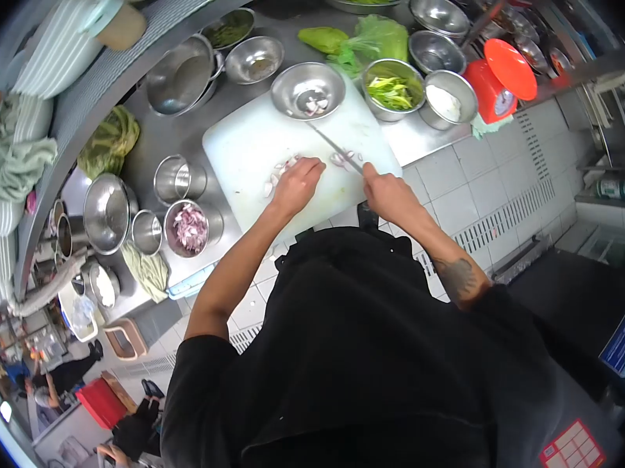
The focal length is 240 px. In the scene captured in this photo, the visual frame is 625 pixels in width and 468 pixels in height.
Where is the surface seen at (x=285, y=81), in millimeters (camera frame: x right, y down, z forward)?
(-59, -325, 440)

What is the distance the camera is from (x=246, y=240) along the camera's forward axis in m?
0.421

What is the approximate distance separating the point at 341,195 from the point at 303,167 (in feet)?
0.384

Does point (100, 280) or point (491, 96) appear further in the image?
point (100, 280)

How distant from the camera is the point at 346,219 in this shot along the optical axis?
4.531 ft

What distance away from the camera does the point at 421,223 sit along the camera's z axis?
368 millimetres

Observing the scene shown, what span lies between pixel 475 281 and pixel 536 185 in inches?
67.94

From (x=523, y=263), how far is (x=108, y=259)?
223.4cm

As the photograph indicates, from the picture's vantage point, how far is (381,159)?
0.514 metres

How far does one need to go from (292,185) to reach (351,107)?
254 mm

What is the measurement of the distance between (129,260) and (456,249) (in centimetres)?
86.2

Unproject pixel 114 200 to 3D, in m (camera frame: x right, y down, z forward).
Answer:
(-0.623, -0.110, 0.568)

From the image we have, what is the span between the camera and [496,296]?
0.283m

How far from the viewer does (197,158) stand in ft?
1.888

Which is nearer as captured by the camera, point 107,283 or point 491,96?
point 491,96

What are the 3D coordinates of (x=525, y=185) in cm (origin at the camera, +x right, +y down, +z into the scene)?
(153.0, -36.1, 120.7)

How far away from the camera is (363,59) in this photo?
48.2cm

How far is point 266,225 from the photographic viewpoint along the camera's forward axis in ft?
1.439

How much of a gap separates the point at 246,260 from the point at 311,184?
187mm

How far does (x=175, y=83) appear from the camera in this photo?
510 millimetres
